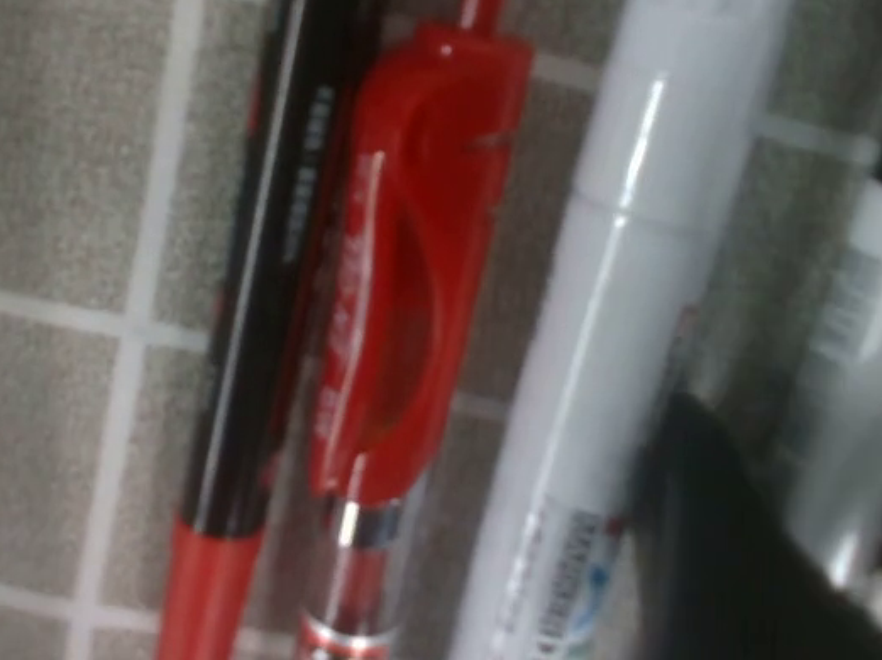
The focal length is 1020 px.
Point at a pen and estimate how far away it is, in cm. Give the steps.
Location: (439, 105)
Edges: (337, 280), (471, 312)
Size in pixels = sqrt((471 - 337)^2 + (312 - 280)^2) = 138 px
Real size: about 1.4 cm
Depth = focal length * real size / size in pixels = 1020 * 1.4 / 138 = 10.3 cm
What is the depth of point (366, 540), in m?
0.11
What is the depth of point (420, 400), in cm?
10.8
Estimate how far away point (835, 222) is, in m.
0.12
